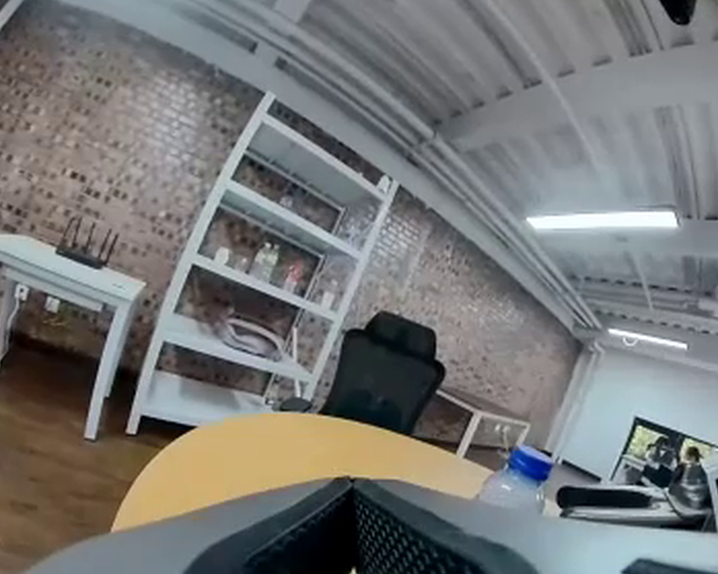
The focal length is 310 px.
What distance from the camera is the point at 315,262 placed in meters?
2.25

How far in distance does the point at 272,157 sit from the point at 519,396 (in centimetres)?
411.2

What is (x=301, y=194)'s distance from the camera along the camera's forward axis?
2.16 m

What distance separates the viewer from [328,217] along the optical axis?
7.465 ft

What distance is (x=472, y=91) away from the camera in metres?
1.96

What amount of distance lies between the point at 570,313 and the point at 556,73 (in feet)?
12.47

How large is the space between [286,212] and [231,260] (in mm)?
432

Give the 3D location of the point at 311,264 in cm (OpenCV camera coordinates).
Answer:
(-34.2, -16.6, 223.8)

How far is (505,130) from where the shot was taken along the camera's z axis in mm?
1858

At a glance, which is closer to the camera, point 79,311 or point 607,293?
point 79,311

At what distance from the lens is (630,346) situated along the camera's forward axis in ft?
12.07

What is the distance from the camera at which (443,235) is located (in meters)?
2.89

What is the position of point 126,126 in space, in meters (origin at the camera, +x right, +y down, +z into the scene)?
(-1.421, -1.031, 1.567)

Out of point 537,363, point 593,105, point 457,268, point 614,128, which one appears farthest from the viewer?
point 537,363

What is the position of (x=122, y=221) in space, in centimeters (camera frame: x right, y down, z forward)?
(-142.4, -42.8, 161.0)

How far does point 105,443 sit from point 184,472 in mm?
1287

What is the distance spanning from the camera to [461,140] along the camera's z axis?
215.8 cm

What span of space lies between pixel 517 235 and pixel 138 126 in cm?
318.3

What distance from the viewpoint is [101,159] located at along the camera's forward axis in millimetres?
1514

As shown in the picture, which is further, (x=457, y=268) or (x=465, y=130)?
(x=457, y=268)

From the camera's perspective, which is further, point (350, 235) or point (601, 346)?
point (601, 346)

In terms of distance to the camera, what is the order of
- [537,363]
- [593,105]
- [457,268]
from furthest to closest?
[537,363] → [457,268] → [593,105]

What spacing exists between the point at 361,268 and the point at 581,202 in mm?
2212
